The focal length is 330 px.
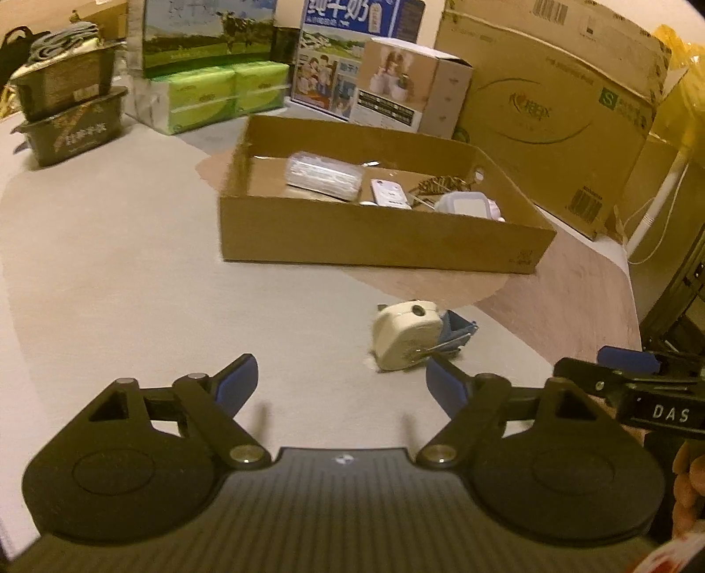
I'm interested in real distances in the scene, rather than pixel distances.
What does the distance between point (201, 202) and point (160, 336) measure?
0.566 feet

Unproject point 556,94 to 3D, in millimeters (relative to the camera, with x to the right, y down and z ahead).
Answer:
(336, -293, 379)

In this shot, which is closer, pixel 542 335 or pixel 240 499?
pixel 240 499

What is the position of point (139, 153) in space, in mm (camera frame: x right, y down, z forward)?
(-304, -188, 394)

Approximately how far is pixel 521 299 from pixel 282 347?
0.248 metres

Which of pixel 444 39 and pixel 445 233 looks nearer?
pixel 445 233

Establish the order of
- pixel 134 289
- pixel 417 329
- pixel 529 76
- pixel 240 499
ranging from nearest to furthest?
pixel 240 499 → pixel 417 329 → pixel 134 289 → pixel 529 76

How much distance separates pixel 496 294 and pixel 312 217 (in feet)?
0.650

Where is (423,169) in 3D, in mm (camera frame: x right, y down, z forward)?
(118, -164, 463)

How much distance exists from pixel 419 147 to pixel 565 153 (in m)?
0.256

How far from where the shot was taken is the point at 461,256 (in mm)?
304

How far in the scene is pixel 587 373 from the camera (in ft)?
0.485

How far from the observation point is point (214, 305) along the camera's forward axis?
0.238 m

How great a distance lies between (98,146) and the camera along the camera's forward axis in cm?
40.2

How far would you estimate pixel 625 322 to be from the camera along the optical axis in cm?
31.7

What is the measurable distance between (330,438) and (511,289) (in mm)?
247

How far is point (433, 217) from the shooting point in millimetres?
264

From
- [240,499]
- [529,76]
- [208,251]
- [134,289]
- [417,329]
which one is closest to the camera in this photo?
[240,499]

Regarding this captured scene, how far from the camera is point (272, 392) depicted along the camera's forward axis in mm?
199

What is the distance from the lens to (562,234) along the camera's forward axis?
44.6 centimetres

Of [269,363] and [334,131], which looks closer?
[269,363]

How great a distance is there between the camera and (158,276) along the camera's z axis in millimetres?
245

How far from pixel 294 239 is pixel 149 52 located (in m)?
0.439
